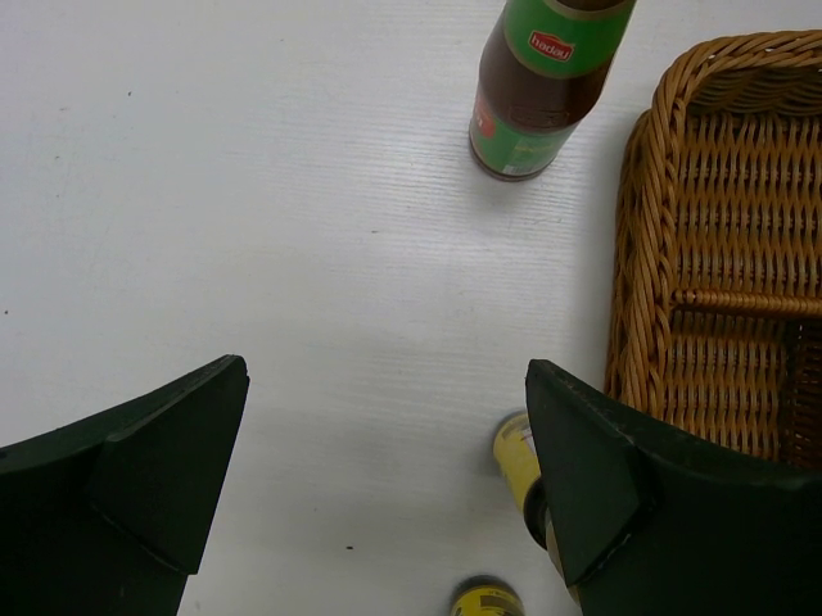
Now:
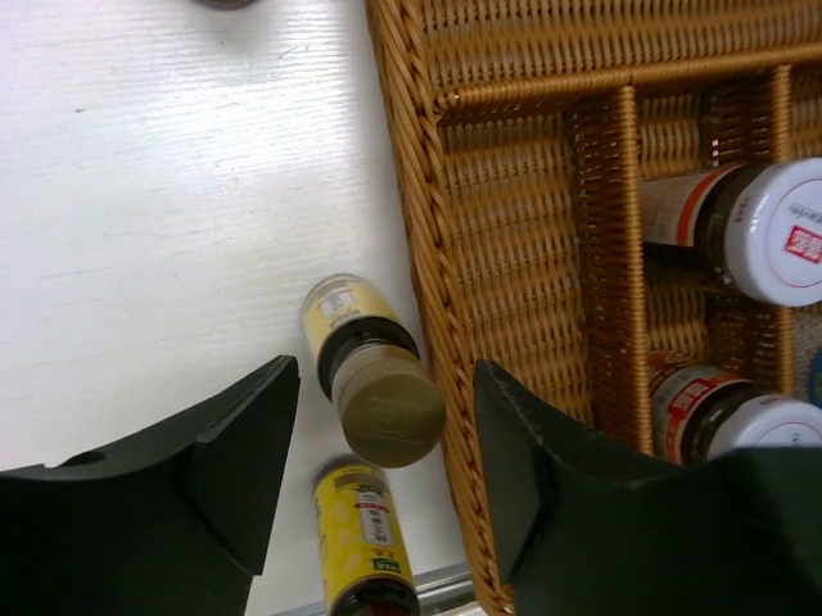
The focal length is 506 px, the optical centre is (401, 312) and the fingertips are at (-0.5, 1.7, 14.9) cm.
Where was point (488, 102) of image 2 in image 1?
[723, 305]
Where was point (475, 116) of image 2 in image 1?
[700, 308]
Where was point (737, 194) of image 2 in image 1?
out of view
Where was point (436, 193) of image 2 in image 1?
[654, 371]
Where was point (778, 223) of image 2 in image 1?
out of view
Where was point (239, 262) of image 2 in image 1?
[453, 375]
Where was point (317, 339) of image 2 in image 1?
[521, 477]
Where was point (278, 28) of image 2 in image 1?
[540, 201]
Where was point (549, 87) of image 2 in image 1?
[786, 306]
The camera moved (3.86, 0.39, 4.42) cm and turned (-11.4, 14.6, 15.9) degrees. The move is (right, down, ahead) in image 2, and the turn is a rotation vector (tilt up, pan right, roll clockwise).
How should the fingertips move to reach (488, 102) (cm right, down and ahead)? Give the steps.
Same point in image 1: (723, 305)
Lens distortion: small
Without the rotation = (723, 305) rotated by (11.4, -14.6, -15.9) degrees = (547, 145)
Disparity in x = 547 − 488 = 59 px
Pixels from centre = 547 − 401 = 146 px
Depth = (focal length × move right − pixels from centre × move ahead) ÷ disparity = (506 × 3.86 − 146 × 4.42) ÷ 59 = (1953.16 − 645.32) ÷ 59 = 1307.84 ÷ 59 = 22.2 cm
Right of the camera = (x − centre x) × depth ÷ focal length = (488 − 401) × 22.2 ÷ 506 = 3.8 cm
Down from the camera = (y − centre y) × depth ÷ focal length = (102 − 312) × 22.2 ÷ 506 = -9.2 cm
Offset = (right, down, depth) − fingertips = (3.8, -9.2, 22.2) − (-0.5, 1.7, 14.9) = (4.3, -10.9, 7.3) cm
If I closed now, would that point be between the fingertips? no
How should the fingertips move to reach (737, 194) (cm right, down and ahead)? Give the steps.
Same point in image 1: out of view, so can't triangulate
Estimated depth ≈ 20.8 cm
Right of the camera ≈ 14.0 cm
Down from the camera ≈ -4.9 cm
Offset = (right, down, depth) − fingertips = (14.0, -4.9, 20.8) − (-0.5, 1.7, 14.9) = (14.5, -6.6, 5.9) cm
If I closed now, would that point be between the fingertips? no
